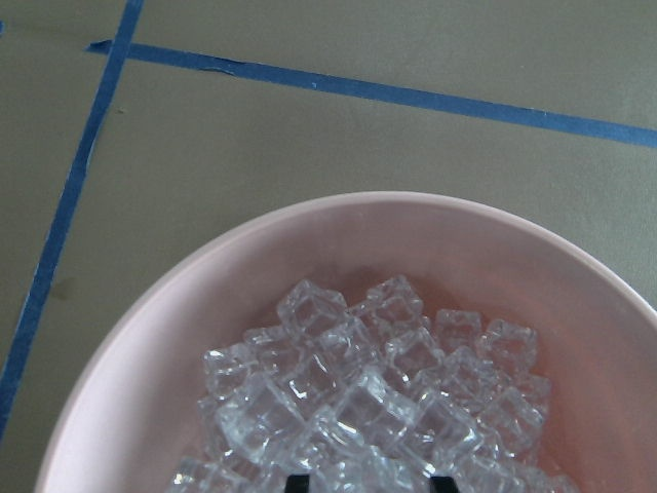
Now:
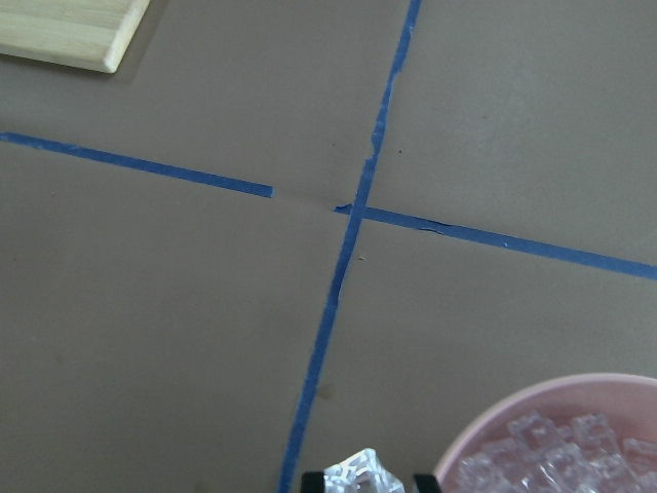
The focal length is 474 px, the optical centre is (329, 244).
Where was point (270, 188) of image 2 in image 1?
[1, 24]
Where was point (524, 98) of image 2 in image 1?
out of view
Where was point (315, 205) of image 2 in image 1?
[61, 44]
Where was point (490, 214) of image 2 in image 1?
[296, 47]
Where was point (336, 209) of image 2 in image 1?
[90, 47]
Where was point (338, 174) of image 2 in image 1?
[95, 1]
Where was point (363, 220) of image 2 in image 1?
[127, 60]
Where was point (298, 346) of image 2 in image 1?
[27, 232]
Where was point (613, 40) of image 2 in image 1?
out of view
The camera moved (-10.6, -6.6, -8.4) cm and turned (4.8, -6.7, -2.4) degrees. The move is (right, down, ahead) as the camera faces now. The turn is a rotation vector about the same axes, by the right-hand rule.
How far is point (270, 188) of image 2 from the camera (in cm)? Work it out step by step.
Same point in image 1: (1, 24)
Lens distortion: small
With the camera's turn undone = (1, 24) rotated by (-4.8, 6.7, 2.4) degrees = (94, 72)
Shift in x = 94 - 270 = -176 px
Pixels from centre = 94 - 329 = -235 px
Depth = (focal length · move right - pixels from centre · move ahead) / shift = (474 · (-10.6) - (-235) · (-8.4)) / (-176) = (-5024.4 - 1974) / (-176) = -6998.4 / (-176) = 39.8 cm
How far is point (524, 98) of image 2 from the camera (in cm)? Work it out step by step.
Same point in image 1: out of view, so can't triangulate
Depth by eye ≈ 39.0 cm
